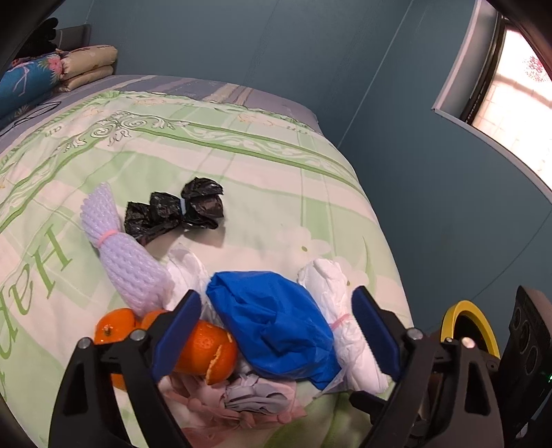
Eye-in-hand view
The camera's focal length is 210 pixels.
[request] Do you think the green bedspread seen at (241,165) or the point at (436,301) is closer to the camera?
[reply] green bedspread seen at (241,165)
[request] Do you think the point at (159,304) or the blue plastic bag seen at (272,320) is closer to the camera?
[reply] blue plastic bag seen at (272,320)
[request] Do you think the black bag seen at (176,210) or the point at (419,109) is closer to the camera?
[reply] black bag seen at (176,210)
[request] Do you think the point at (148,103) or the point at (329,403) is closer to the camera?
[reply] point at (329,403)
[request] Do you think the point at (206,138) or the point at (279,193) is closer to the camera?
[reply] point at (279,193)
[request] What's the spatial distance between the black bag seen at (176,210) and the blue plastic bag seen at (272,320)? In millimeters, please. Just the number.
[reply] 162
